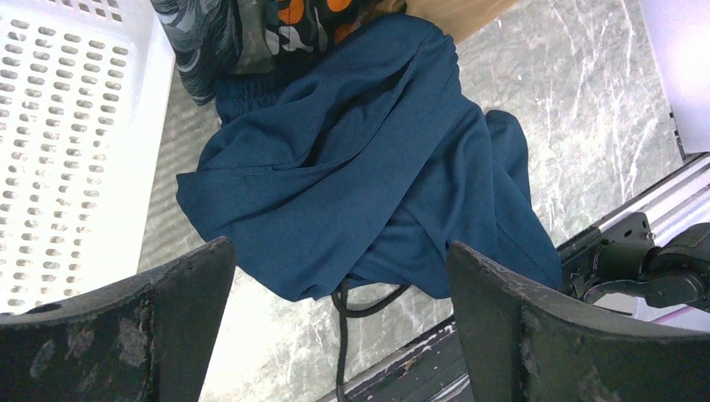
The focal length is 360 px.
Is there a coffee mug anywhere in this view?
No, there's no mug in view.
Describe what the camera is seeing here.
A navy garment lies on a pale marbled surface between two dark gripper fingers, with a perforated white plastic container on the left, patterned fabric at the top and a black mechanical part with cables on the right.
Tell me the distance between the camera and the point at x=368, y=167. (Unit: centimeters)
approx. 26.4 cm
In the actual world, the basket at x=75, y=125 is how far from the point at x=84, y=352? (Unit: centimeters)
approx. 27.7 cm
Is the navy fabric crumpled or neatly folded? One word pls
Crumpled
How far from the point at x=84, y=174 is the point at x=368, y=167? (Unit: centimeters)
approx. 21.7 cm
the depth at the basket at x=75, y=125? (Unit: centimeters)
approx. 27.3 cm
